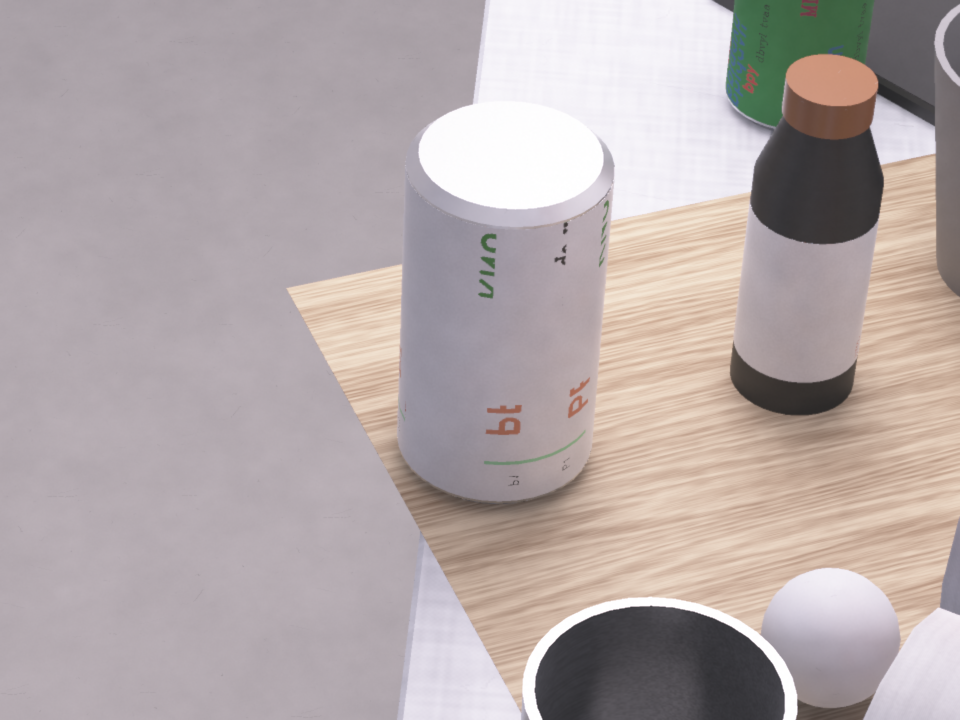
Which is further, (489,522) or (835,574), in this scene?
(489,522)

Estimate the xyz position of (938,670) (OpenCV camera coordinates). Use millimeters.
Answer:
(96, 65, 632)

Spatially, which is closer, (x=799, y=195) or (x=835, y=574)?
(x=835, y=574)

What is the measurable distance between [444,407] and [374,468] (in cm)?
107.0

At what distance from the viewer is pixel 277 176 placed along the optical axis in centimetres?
230.2

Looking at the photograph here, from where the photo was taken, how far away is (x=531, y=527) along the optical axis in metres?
0.998

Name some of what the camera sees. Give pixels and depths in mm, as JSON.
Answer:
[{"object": "bottle", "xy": [809, 242], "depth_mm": 1001}, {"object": "ball", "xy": [833, 636], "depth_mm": 912}]

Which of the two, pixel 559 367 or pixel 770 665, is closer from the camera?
pixel 770 665

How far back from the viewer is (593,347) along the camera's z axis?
0.983m

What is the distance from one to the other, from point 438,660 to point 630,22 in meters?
0.377

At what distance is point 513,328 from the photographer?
95.4 centimetres

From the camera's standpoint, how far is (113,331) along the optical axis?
2.150 metres

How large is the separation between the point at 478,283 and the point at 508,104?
0.065 meters

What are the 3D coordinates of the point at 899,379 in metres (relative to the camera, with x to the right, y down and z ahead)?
(0.148, 0.007, 1.065)

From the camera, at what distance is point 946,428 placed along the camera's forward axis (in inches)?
41.17

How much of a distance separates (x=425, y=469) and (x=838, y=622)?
0.161 meters

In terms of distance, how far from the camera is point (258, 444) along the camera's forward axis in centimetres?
206.2

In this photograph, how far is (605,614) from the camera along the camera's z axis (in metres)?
0.838
